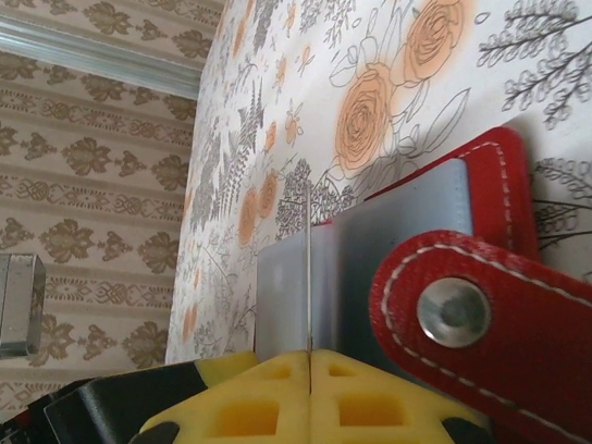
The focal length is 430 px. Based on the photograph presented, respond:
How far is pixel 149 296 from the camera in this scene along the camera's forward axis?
25.86 inches

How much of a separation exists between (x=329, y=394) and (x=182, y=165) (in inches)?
27.98

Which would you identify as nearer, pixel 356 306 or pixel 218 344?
pixel 356 306

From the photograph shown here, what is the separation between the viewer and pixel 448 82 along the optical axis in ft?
0.370

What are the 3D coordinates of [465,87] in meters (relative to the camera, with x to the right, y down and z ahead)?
(0.043, -0.034, 0.106)

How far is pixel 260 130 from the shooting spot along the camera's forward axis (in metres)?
0.291

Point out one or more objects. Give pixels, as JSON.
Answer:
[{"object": "credit card", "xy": [309, 263]}, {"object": "grey pockets", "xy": [358, 259]}]

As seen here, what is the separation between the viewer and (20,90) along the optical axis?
2.202 feet

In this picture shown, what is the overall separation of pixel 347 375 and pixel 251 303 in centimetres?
17.4

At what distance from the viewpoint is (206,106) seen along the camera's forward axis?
23.20 inches

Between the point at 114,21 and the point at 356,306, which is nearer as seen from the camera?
the point at 356,306

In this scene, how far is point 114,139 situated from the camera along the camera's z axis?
0.709 meters

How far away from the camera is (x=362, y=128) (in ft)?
0.508

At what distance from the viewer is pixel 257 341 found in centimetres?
18.3

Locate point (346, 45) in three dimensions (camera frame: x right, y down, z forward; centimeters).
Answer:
(2.2, -7.6, 17.9)

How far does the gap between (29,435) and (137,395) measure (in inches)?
2.66

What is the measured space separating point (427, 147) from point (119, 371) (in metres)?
0.616

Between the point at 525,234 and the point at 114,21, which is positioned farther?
the point at 114,21
